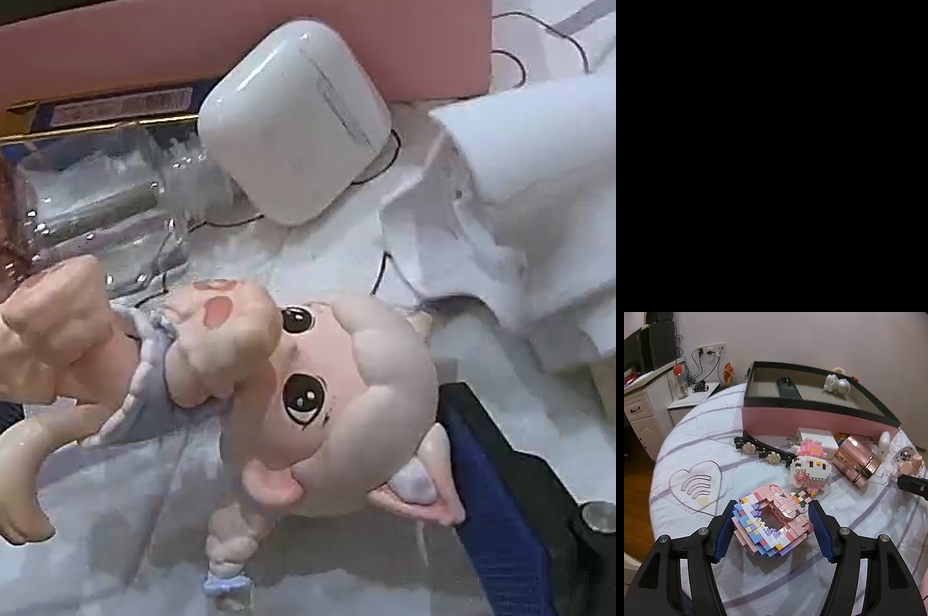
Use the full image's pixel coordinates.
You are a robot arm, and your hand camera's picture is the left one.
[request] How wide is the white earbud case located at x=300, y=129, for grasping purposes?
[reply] 4.0 cm
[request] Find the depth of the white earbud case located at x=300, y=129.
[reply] 14.2 cm
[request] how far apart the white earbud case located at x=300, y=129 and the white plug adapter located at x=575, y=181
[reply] 6.3 cm
